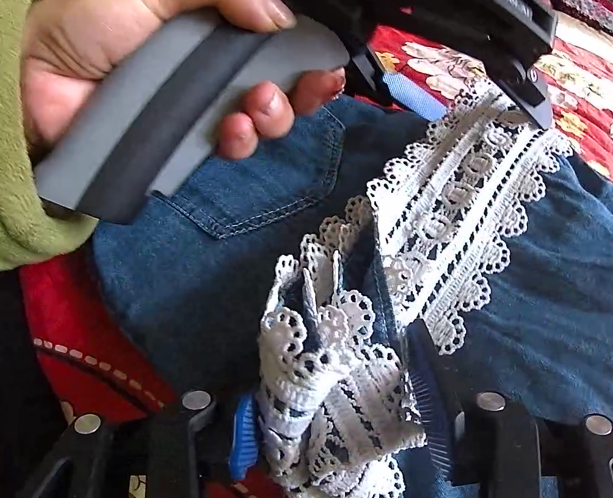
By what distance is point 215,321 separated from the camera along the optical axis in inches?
5.48

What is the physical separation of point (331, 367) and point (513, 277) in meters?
0.090

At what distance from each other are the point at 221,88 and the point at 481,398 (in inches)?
4.46

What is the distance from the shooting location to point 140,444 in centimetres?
7.3

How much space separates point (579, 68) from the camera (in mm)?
379

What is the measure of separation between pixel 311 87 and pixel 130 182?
6.8 cm

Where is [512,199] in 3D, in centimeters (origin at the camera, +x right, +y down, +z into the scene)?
(9.2, -2.2, 14.9)

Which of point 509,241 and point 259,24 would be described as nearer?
point 259,24

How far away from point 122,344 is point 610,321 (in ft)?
0.727

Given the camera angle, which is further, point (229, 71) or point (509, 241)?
point (509, 241)

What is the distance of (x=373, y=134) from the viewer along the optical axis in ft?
0.634

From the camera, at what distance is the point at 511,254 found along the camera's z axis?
0.139 m

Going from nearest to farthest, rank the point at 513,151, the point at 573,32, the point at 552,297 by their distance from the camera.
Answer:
the point at 552,297
the point at 513,151
the point at 573,32

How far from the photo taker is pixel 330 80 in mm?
122

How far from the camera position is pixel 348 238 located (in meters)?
0.140

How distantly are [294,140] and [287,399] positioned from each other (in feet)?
0.464

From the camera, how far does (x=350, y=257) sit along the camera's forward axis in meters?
0.135

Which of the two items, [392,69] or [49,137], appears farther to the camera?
[392,69]

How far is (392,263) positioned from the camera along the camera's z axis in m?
0.134

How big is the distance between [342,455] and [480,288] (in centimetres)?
8.1

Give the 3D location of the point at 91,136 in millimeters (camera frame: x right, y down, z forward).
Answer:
(-64, -32, 94)

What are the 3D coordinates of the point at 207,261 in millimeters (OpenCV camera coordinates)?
(-42, 5, 154)

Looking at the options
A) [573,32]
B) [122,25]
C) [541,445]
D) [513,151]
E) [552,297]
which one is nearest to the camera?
[541,445]
